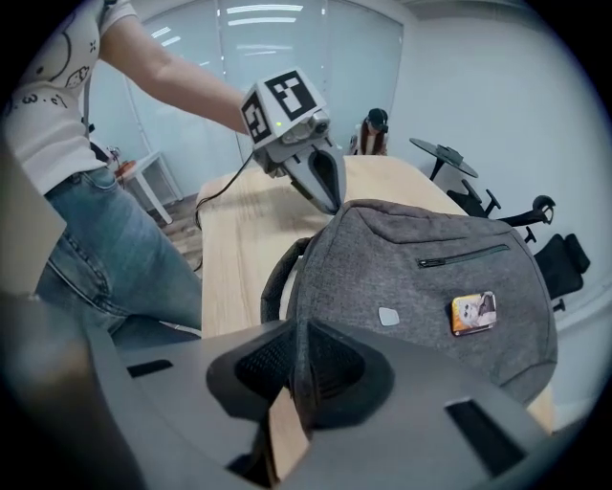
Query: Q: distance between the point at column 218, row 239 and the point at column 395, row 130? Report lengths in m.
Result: 2.565
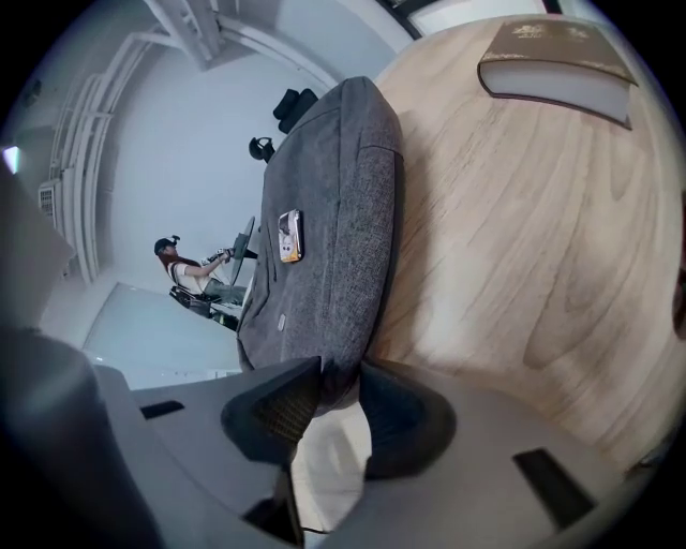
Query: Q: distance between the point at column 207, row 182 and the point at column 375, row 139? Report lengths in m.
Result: 2.056
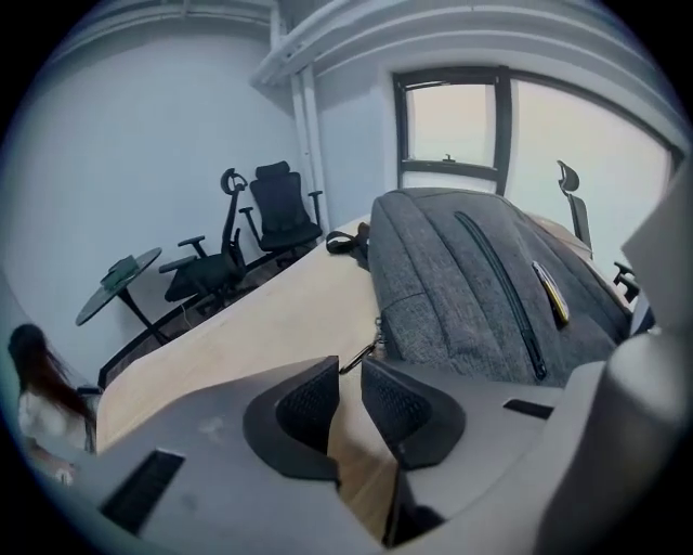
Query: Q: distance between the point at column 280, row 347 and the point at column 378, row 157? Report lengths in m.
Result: 1.528
